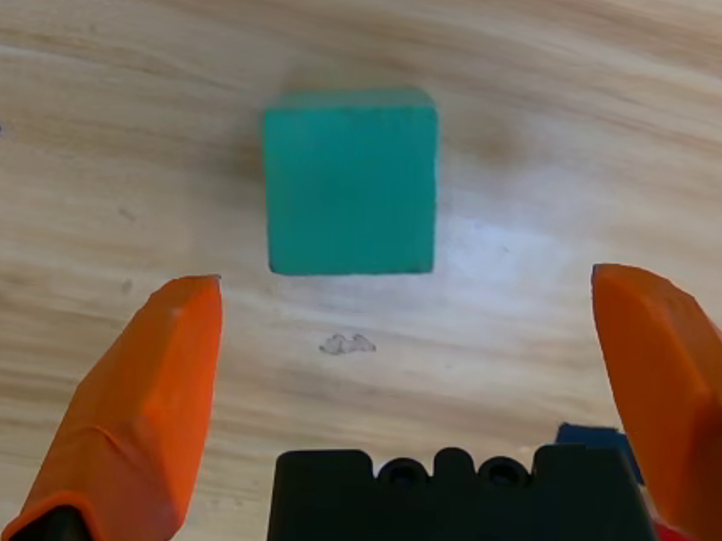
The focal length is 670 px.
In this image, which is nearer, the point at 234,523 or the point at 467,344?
the point at 467,344

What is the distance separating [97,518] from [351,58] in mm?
137

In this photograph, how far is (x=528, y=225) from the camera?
0.202 metres

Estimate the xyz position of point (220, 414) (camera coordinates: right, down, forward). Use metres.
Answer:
(-0.047, 0.048, 0.226)

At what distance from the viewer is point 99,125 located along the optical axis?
191 mm

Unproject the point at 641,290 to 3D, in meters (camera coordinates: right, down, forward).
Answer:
(0.051, 0.004, 0.122)

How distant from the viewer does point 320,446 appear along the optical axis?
0.757 ft

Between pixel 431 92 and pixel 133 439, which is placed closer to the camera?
pixel 133 439

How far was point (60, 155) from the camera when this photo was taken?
194 mm

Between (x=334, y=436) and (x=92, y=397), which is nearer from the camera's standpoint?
(x=92, y=397)

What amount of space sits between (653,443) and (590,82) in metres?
0.112

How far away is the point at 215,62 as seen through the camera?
0.604 feet

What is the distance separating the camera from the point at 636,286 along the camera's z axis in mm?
123

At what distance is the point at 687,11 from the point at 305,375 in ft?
0.510

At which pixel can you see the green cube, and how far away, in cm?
(351, 182), 15.5 cm

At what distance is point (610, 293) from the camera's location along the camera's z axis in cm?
12.9

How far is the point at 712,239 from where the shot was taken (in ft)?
0.666

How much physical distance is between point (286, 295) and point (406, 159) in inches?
2.91
